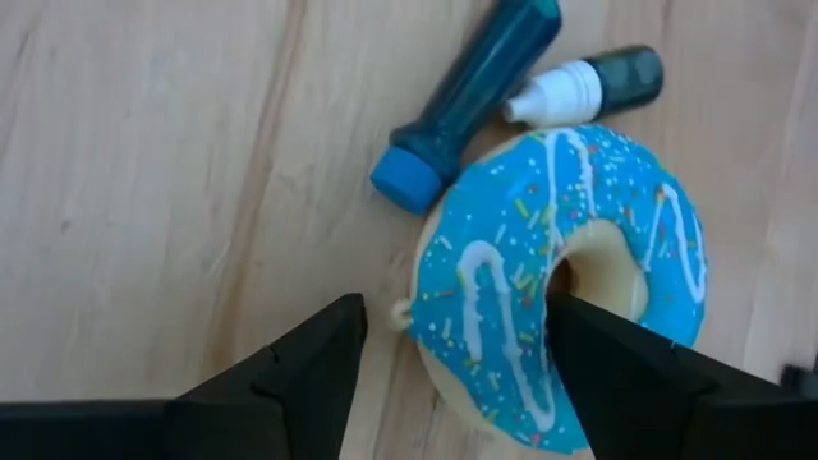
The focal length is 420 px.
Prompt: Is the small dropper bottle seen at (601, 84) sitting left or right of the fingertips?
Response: right

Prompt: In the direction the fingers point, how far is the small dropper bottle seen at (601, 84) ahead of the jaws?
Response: ~0.012 meters

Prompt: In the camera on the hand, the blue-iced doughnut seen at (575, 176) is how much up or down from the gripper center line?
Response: 0.037 meters up

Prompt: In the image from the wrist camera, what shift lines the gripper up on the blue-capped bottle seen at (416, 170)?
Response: 0.009 meters left, 0.038 meters up

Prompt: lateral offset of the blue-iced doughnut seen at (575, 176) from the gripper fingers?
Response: 0.024 meters right

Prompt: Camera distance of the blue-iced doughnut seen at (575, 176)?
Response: ~0.087 meters

